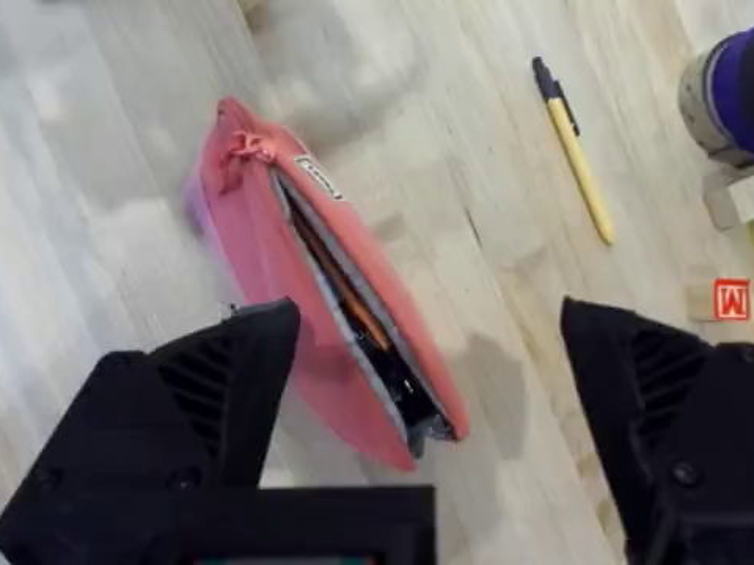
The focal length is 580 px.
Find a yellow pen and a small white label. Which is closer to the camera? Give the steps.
Yellow pen: at (550, 87), depth ≈ 41.8 cm
Small white label: at (305, 162), depth ≈ 31.1 cm
Compare the depths: 31.1 < 41.8
Closer: small white label
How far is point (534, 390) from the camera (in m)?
0.406
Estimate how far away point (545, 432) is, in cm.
40.5
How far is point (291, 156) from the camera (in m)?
0.298
